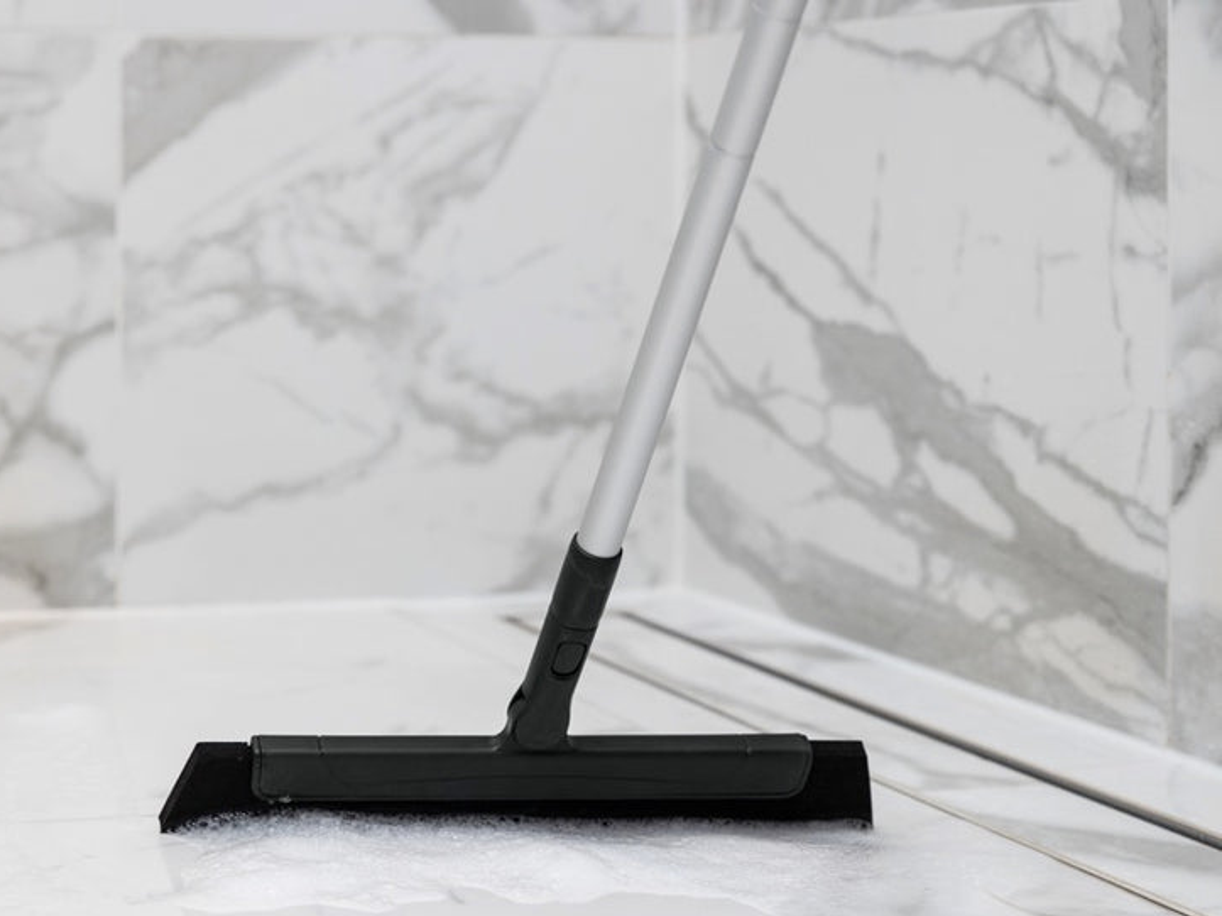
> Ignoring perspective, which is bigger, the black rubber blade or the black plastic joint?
The black rubber blade.
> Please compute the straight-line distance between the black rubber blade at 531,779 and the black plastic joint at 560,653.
About 0.07 meters.
